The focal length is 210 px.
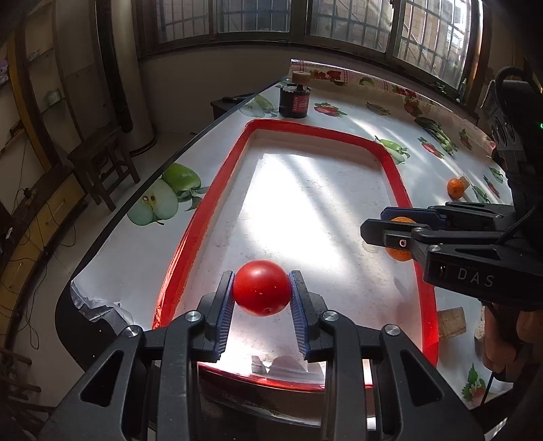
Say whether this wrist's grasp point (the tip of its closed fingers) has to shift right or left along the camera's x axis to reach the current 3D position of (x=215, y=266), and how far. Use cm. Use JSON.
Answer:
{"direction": "left", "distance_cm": 3.8}

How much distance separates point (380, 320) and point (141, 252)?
8.45 inches

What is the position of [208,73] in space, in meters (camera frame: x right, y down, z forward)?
(-0.407, -1.146, 1.276)

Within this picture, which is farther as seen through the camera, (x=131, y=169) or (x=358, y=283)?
(x=131, y=169)

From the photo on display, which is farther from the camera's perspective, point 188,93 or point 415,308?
point 188,93

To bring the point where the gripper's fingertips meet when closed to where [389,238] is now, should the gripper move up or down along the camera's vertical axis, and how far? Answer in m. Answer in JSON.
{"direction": "up", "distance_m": 0.025}

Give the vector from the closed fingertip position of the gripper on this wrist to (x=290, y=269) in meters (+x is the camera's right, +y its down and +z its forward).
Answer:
(0.025, 0.004, 0.038)

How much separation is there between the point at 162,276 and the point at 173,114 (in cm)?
195.0

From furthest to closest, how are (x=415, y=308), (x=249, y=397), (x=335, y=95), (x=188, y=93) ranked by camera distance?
(x=188, y=93)
(x=335, y=95)
(x=415, y=308)
(x=249, y=397)

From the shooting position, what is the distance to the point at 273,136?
29.3 centimetres

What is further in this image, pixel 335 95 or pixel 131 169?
pixel 131 169

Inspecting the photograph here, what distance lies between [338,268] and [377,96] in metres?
0.60

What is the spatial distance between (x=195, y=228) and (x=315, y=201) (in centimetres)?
12.8

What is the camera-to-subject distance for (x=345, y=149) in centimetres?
28.1

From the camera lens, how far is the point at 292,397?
0.10 metres

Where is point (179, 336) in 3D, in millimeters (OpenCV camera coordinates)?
(-30, 42, 65)

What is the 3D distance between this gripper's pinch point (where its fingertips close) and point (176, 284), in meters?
0.06

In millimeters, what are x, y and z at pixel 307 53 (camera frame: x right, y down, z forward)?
(299, -1078, 989)

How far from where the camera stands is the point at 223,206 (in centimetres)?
20.9

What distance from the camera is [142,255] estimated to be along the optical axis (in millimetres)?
163

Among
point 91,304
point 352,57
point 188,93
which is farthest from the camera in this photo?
point 188,93

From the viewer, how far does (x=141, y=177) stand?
1.40m

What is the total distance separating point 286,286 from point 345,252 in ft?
0.33

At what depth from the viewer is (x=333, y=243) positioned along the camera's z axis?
18.7 centimetres

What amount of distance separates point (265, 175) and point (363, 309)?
177 mm

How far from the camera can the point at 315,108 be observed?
40.9 cm

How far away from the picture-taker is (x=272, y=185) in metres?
0.23
